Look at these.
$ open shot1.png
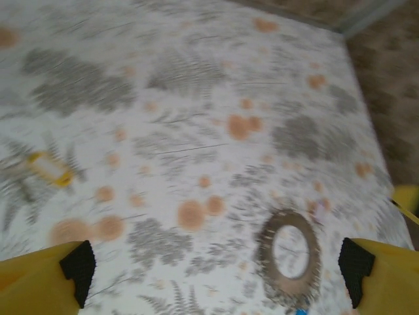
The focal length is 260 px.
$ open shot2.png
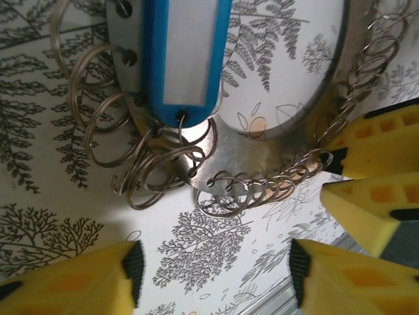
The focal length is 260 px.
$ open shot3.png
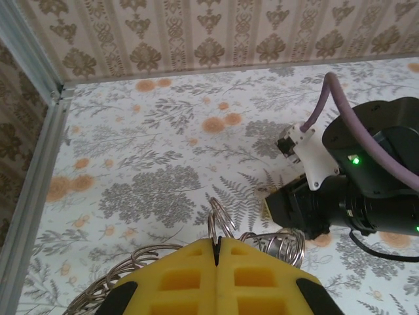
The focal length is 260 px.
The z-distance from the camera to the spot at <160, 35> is 52.7 centimeters.
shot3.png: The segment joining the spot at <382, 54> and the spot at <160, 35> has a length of 54.5 centimeters.
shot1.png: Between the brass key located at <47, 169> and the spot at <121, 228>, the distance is 10.5 centimeters.
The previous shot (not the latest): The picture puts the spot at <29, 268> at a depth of 7.8 centimeters.
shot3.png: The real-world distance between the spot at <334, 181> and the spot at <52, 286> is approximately 36.5 centimeters.
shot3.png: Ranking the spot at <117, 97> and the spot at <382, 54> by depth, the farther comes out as the spot at <382, 54>.
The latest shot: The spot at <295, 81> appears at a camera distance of 54.9 centimeters.
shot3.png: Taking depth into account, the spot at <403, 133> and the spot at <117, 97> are 48.8 centimeters apart.
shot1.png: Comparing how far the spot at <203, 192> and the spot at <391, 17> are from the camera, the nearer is the spot at <203, 192>.
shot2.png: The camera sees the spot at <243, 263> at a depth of 15.9 centimeters.
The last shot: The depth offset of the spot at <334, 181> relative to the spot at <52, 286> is -4.2 centimeters.
